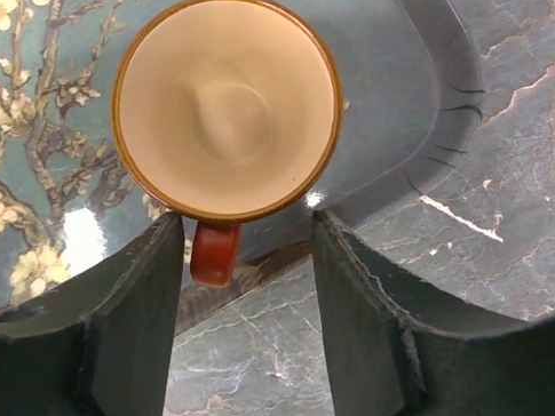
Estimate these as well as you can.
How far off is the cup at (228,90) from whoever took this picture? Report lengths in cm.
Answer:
about 14.6cm
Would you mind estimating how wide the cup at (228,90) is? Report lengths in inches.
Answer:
about 2.5in
